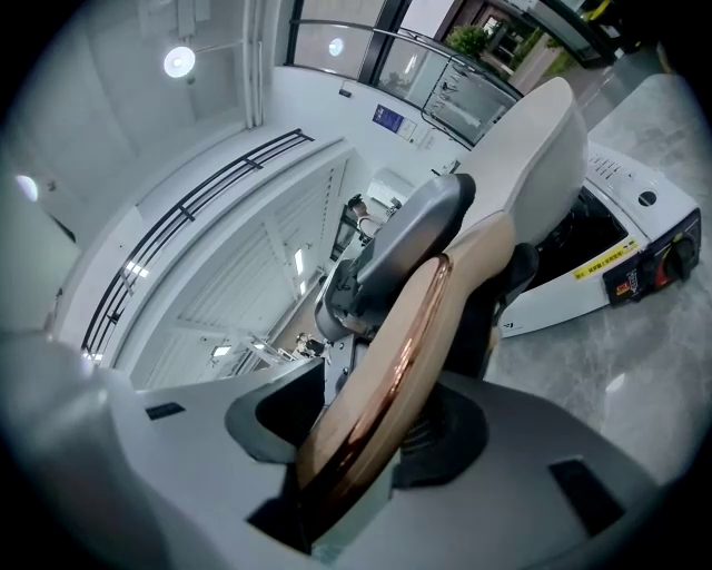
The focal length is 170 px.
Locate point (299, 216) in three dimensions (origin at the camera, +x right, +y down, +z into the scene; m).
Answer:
(-1.091, -1.243, 3.025)

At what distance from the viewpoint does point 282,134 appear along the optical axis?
2395 millimetres

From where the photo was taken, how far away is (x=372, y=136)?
207.8 cm

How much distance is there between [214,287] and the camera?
1.891m

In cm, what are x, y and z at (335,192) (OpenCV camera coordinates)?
(-45.6, -191.3, 334.9)

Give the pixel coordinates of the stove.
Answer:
(606, 262)

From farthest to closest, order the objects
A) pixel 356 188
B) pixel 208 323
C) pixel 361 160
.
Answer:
pixel 356 188
pixel 361 160
pixel 208 323

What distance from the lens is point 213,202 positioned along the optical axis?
5.516ft

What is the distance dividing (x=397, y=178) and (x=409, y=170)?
0.237 m

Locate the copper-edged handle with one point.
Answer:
[389,369]

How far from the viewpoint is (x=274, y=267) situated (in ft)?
10.847

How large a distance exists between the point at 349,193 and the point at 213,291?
2.986m

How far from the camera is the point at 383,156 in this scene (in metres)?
2.273

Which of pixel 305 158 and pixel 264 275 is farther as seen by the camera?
pixel 264 275

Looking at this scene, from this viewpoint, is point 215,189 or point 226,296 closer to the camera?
point 215,189

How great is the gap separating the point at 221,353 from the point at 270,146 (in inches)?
143.32

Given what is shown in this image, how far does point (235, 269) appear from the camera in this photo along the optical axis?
2151 millimetres

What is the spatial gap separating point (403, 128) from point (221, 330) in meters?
4.238

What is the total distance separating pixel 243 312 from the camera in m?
3.102
